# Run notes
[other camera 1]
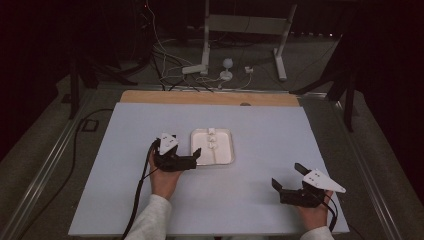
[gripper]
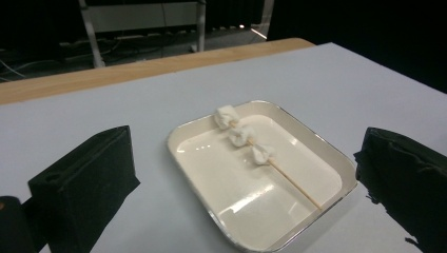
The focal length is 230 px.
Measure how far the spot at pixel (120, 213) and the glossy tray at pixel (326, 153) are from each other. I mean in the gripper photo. 20.7 centimeters
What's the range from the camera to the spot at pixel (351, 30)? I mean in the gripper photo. 89.7 centimeters
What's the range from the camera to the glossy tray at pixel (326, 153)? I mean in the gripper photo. 24.5 centimeters
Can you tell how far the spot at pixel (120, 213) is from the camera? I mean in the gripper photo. 18.6 centimeters
